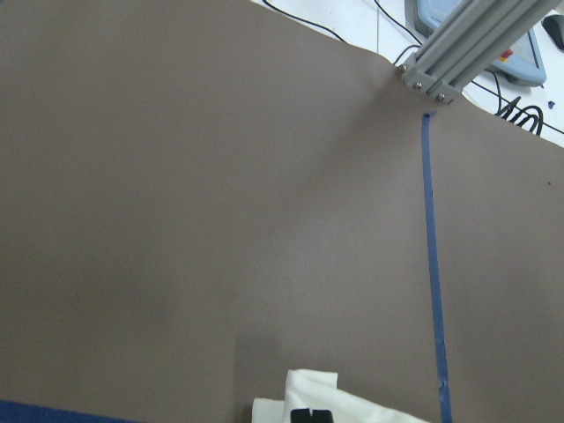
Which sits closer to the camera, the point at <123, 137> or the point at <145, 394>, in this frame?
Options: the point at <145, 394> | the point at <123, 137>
the point at <145, 394>
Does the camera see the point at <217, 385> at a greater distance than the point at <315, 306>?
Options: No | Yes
No
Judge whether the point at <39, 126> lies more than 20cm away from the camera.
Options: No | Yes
Yes
